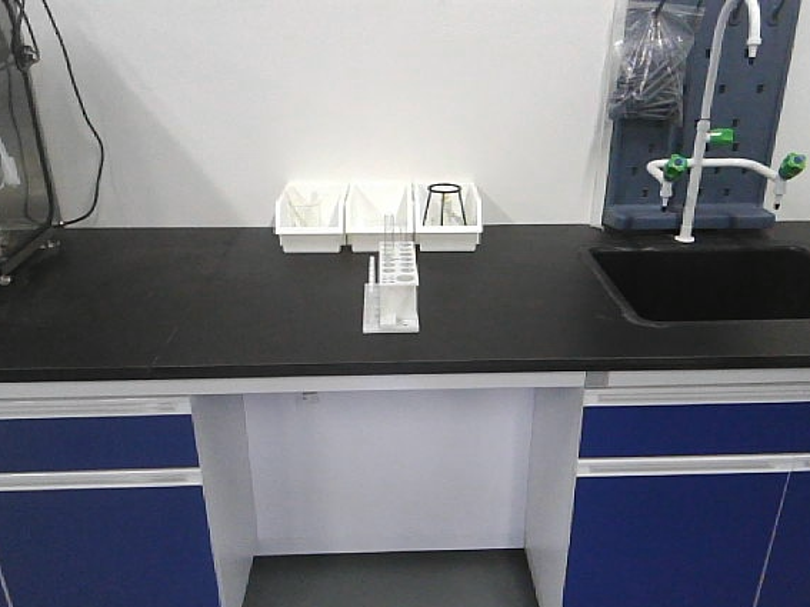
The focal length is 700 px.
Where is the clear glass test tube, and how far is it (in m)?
(393, 220), 1.784 m
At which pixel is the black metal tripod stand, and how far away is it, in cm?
(442, 189), 174.4 cm
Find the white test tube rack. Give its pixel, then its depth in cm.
(392, 292), 123.8 cm
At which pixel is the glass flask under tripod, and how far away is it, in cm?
(453, 217), 170.2 cm
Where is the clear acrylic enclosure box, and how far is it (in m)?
(9, 214), 1.742 m
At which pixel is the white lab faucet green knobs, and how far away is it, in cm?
(665, 170), 144.5 cm
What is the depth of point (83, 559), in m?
1.331
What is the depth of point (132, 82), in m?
1.672
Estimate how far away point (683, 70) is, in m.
1.628
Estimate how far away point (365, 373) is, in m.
1.168
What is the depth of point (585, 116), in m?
1.716
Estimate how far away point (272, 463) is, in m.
1.656
